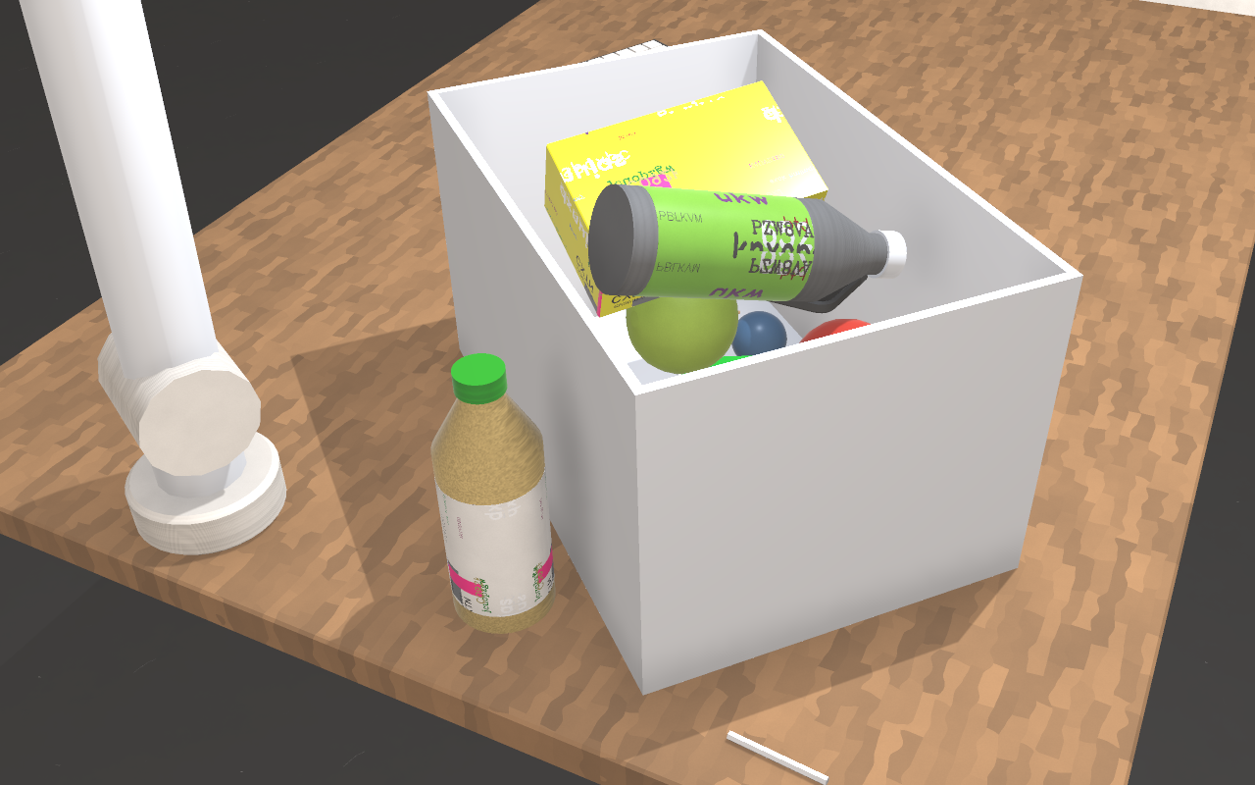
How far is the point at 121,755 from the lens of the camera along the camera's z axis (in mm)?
1820

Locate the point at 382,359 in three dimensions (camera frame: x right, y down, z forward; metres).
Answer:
(-0.194, -0.026, 1.024)

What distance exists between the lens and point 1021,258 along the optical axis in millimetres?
730

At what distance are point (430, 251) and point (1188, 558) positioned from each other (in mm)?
1471

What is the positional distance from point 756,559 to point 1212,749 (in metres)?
1.352

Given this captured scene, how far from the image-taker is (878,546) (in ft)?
2.484

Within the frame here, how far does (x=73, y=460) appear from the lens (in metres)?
0.934

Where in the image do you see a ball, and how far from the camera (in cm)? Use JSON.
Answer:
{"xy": [759, 334], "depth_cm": 97.1}

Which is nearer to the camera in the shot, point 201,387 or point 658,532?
point 658,532

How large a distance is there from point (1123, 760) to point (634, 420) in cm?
33.7

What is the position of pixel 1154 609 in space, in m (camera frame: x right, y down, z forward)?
(0.324, 0.134, 0.795)

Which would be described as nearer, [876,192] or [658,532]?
[658,532]

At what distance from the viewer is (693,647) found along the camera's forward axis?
744 mm

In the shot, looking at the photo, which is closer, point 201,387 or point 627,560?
point 627,560

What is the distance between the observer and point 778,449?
67.8 centimetres

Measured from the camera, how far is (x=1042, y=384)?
0.731m

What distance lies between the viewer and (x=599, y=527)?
748 millimetres

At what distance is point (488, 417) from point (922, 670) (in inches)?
11.65
